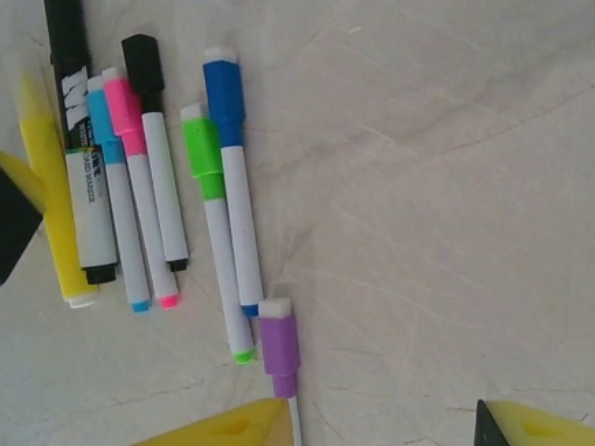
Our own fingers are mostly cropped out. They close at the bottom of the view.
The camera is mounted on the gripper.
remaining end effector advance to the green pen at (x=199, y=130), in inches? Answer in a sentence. The forward distance from the fingertips along the approach axis to the green pen at (x=199, y=130) is 6.1 inches.
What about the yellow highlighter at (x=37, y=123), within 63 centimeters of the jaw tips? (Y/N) Y
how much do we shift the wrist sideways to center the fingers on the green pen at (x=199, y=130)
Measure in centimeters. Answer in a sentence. Measured sideways from the fingers, the position of the green pen at (x=199, y=130) is 7.8 centimeters left.
